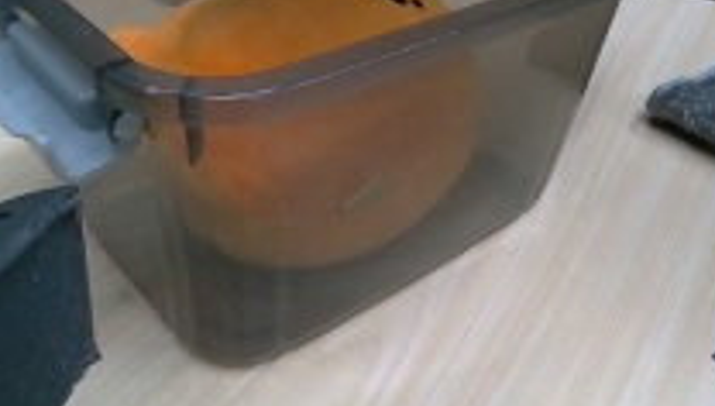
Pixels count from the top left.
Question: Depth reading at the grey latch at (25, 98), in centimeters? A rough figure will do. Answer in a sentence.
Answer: The camera sees the grey latch at (25, 98) at a depth of 22cm.

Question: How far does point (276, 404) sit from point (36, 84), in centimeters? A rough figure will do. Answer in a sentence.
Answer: Between point (36, 84) and point (276, 404), the distance is 13cm.

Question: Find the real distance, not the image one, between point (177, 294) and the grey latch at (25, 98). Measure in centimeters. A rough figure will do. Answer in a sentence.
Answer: A string stretched from point (177, 294) to the grey latch at (25, 98) would measure 8cm.

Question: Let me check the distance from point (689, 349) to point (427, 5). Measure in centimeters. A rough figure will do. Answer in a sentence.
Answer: The segment joining point (689, 349) and point (427, 5) has a length of 17cm.

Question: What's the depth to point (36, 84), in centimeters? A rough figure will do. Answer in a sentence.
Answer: The depth of point (36, 84) is 22cm.

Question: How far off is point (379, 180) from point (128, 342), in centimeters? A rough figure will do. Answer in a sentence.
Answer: Measured in 3D, the distance from point (128, 342) to point (379, 180) is 12cm.

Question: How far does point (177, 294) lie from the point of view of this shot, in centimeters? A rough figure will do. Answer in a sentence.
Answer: Seen from the camera, point (177, 294) lies at a depth of 26cm.

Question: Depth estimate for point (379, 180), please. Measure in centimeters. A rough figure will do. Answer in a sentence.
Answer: Looking through the camera, point (379, 180) is about 26cm away.

